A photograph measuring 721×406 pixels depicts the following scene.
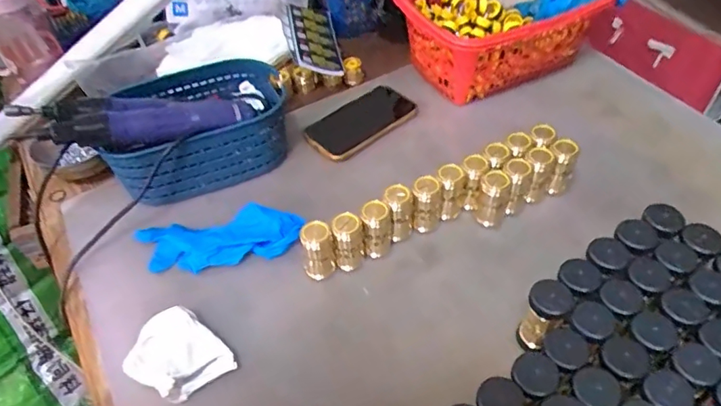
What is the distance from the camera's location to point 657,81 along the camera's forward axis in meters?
1.376

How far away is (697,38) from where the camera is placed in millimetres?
1267

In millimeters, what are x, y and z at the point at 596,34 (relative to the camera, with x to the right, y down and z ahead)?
(636, -455, 1421)

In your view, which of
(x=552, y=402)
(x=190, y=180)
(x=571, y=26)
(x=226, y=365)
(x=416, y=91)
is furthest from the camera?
(x=416, y=91)

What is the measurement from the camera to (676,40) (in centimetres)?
130.6

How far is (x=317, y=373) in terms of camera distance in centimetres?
49.2

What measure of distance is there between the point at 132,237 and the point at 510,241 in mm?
410

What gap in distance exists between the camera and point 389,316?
1.712 ft

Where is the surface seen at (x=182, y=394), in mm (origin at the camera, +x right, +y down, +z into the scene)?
(-157, 169, 463)

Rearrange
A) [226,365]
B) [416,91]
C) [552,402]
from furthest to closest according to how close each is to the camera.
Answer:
1. [416,91]
2. [226,365]
3. [552,402]

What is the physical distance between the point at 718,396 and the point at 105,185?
0.658 m

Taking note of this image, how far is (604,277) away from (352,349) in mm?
235

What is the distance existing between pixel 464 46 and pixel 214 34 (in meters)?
0.328

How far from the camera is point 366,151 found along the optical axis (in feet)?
2.246

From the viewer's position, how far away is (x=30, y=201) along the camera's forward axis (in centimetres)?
69.0

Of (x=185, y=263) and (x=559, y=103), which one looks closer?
(x=185, y=263)

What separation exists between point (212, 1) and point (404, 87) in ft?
1.019

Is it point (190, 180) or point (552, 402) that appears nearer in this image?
point (552, 402)

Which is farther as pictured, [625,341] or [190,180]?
[190,180]

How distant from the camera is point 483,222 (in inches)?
23.51

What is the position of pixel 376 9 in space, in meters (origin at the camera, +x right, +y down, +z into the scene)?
(0.024, -0.297, 0.807)

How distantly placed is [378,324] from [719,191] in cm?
40.1

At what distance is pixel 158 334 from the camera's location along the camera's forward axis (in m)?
0.476
